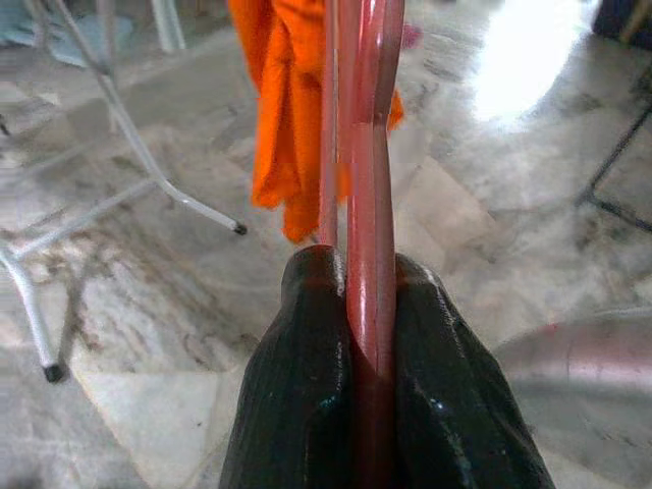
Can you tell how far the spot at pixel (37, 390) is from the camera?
I'd say 801 millimetres.

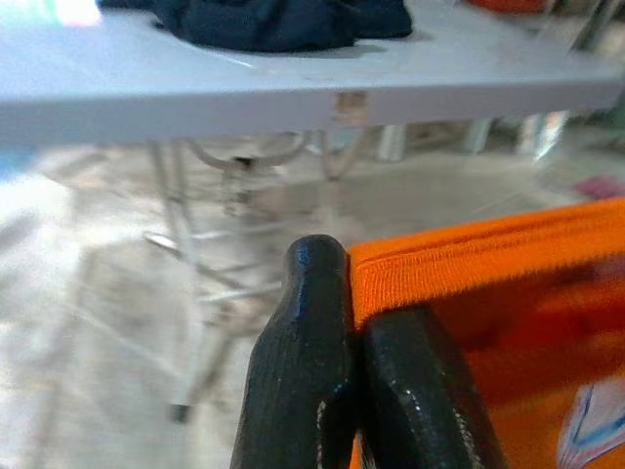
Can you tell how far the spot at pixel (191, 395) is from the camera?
I'd say 875 millimetres.

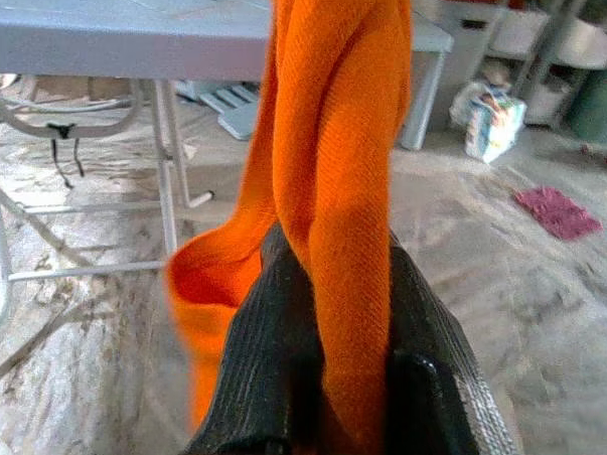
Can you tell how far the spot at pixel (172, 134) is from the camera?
I'd say 889 millimetres.

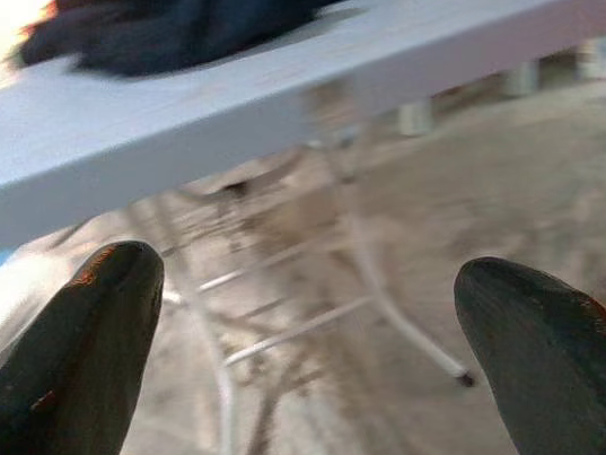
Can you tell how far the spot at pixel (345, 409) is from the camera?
I'd say 916 millimetres.

